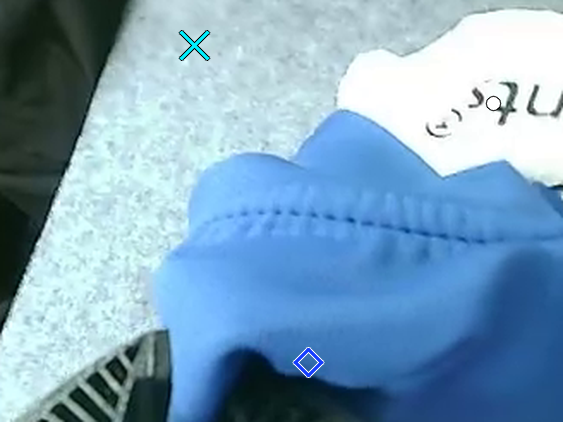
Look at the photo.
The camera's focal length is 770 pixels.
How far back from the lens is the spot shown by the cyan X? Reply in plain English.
Estimated at 412 millimeters.
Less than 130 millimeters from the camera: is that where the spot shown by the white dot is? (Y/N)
N
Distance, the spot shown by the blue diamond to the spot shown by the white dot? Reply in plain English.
About 166 millimeters.
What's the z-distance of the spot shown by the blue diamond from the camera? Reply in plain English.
It's about 113 millimeters away.
